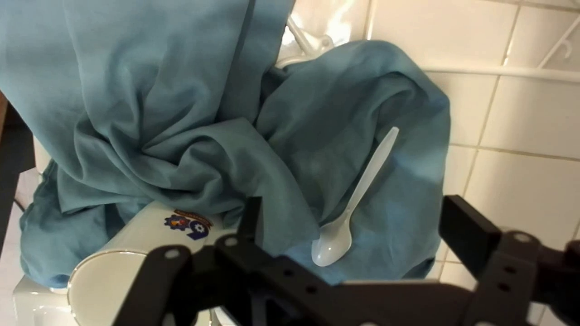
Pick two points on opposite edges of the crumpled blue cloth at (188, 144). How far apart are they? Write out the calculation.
Actual size ≈ 29.5 cm
Edge pixels: (42, 144), (448, 144)
Size in pixels = 448 - 42 = 406 px
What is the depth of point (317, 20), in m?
0.253
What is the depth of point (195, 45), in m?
0.214
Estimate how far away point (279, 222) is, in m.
0.237
